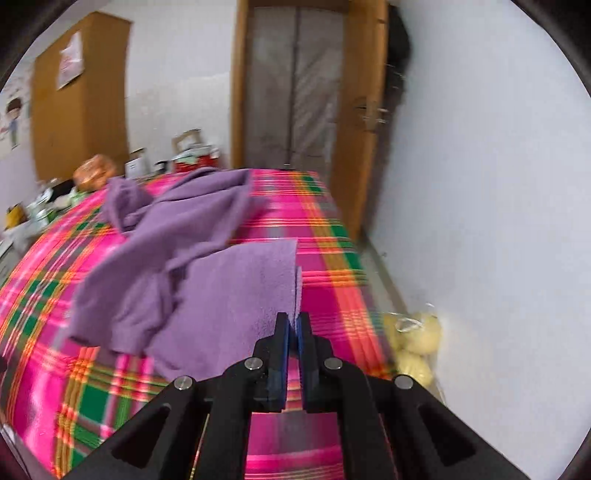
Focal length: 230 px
The photo places the spot at <280, 79> at a depth of 1.23 m.
The distance between the lens and the spot at <308, 117> is 1.42 m.
From the lens, the spot at <255, 110> is about 1.35 m away.
The z-distance from the camera to the spot at <327, 398> is 0.06 m.
Between the spot at <241, 79> and the spot at <408, 103>, the one more in the foreground is the spot at <408, 103>.
The camera sees the spot at <318, 110> at a depth of 1.39 m.
